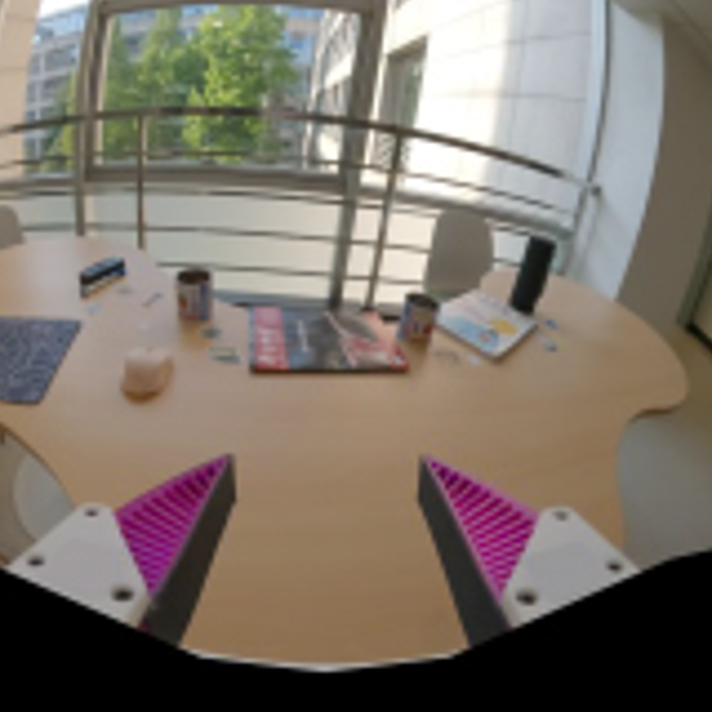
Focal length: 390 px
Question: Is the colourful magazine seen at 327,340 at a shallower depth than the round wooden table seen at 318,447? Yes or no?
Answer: no

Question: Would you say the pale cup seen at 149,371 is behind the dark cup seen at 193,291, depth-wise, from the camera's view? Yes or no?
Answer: no

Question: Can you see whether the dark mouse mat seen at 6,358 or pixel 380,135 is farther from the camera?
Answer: pixel 380,135

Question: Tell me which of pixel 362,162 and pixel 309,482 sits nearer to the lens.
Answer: pixel 309,482

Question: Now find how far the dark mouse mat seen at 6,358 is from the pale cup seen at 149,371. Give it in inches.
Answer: 12.4 inches

